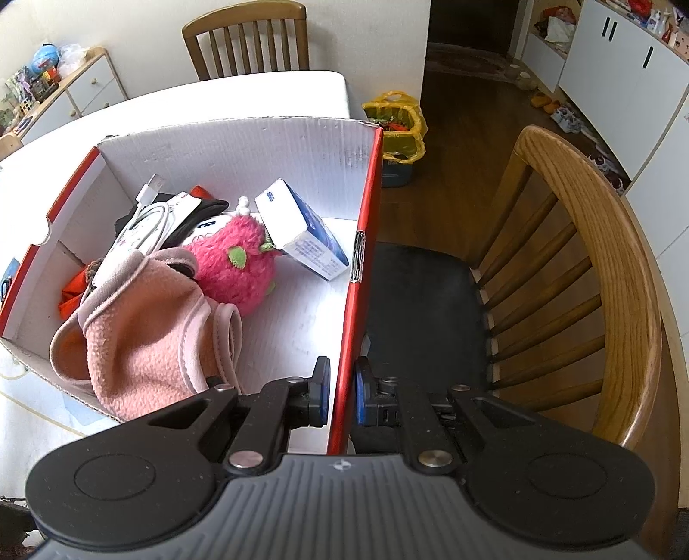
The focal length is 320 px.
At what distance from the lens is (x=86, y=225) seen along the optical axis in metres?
0.24

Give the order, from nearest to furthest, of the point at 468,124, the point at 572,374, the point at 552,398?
1. the point at 552,398
2. the point at 572,374
3. the point at 468,124

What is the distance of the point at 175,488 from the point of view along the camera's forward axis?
0.140 feet

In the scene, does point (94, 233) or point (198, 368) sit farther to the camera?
point (94, 233)

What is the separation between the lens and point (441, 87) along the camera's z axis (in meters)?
1.69

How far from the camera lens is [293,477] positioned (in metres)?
0.05

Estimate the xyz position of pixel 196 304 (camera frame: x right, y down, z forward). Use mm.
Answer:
(-78, 8, 155)

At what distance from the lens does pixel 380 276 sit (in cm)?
63.5

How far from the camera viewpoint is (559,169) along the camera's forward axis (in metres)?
0.34

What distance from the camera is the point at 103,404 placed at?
114 mm

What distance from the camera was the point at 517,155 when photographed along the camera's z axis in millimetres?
403

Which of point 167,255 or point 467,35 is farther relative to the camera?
point 467,35

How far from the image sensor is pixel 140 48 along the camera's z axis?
0.81 meters

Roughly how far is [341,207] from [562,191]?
310 mm

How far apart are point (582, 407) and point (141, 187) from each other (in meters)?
1.20

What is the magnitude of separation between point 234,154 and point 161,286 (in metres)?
0.15

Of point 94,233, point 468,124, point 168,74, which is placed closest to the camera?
point 94,233

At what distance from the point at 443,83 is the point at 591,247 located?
192.5 cm

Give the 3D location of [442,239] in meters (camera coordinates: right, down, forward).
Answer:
(0.351, -0.179, 1.130)

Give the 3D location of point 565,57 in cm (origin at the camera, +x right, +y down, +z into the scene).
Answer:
(148.5, -156.1, 136.7)

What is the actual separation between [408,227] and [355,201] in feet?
3.02

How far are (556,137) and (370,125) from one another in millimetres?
313

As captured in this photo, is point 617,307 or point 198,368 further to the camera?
point 617,307
